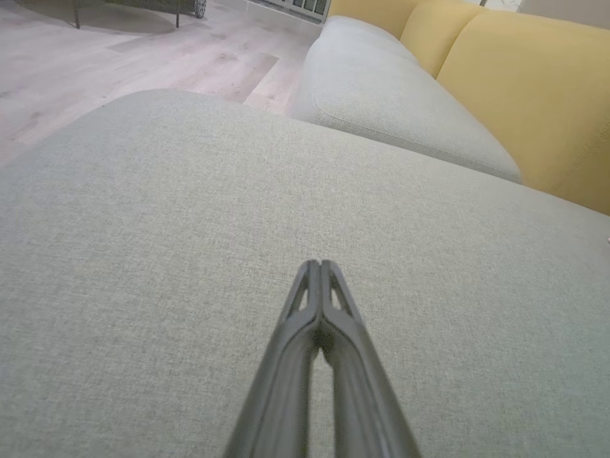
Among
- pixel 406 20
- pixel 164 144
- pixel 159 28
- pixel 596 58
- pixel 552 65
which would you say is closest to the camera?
pixel 164 144

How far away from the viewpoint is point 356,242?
26.5 centimetres

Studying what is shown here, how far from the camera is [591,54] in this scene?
0.677 meters

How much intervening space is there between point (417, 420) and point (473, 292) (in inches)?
4.94

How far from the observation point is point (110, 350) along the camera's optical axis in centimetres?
16.5

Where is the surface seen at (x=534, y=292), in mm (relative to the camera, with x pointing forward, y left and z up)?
(274, -214, -59)

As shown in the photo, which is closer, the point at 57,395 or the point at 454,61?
the point at 57,395

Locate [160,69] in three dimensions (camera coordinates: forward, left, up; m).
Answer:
(1.486, 0.673, 0.743)

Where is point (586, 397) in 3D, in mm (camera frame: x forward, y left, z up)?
(212, -213, -128)

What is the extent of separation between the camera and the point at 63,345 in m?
0.161

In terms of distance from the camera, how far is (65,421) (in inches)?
5.55

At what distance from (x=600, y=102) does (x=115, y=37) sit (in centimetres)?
205.7

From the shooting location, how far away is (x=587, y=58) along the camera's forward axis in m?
0.678

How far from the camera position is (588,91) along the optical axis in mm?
643

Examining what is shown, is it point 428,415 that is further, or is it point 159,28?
point 159,28

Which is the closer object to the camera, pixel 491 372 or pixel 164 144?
pixel 491 372

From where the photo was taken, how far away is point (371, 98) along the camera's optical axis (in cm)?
71.4

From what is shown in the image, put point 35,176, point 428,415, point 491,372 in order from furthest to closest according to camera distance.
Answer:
point 35,176 → point 491,372 → point 428,415

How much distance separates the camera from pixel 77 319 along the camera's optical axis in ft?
0.564

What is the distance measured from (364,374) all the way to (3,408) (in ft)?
0.590

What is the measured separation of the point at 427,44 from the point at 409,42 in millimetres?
462

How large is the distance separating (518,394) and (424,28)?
7.555 ft

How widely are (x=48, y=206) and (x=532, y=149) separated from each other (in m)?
0.946
